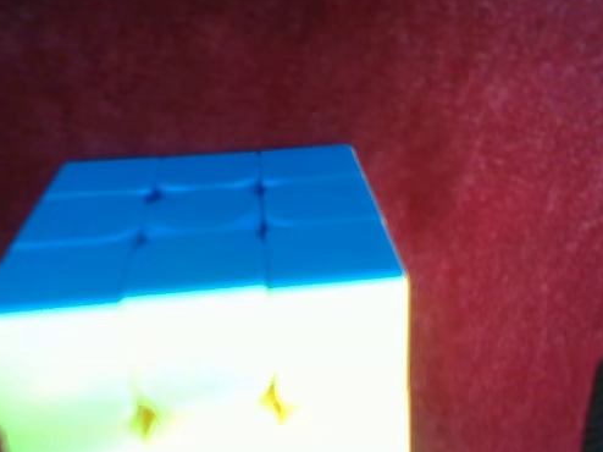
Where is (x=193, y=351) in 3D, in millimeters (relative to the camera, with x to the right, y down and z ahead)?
(-14, 17, 99)

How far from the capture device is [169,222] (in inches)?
4.63

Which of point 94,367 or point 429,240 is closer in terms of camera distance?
point 94,367

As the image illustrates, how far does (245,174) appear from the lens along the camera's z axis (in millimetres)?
137

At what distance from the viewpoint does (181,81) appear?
0.468ft

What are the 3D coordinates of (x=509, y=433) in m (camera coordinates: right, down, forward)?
(0.051, 0.051, 0.182)

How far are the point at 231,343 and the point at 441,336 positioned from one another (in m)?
0.082

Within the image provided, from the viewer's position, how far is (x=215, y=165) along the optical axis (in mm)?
142

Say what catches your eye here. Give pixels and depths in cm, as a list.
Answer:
- cube (203,359): 10.0 cm

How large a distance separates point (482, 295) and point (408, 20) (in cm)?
6.2

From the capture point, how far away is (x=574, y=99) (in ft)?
0.496

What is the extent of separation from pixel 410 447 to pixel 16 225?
104 mm

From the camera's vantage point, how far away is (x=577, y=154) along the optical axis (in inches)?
6.13

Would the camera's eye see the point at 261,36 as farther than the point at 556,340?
No

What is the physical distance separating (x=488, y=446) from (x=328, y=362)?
98mm

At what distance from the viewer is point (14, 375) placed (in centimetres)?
9.7

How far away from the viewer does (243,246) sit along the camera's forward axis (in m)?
0.109

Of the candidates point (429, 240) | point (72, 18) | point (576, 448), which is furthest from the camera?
point (576, 448)
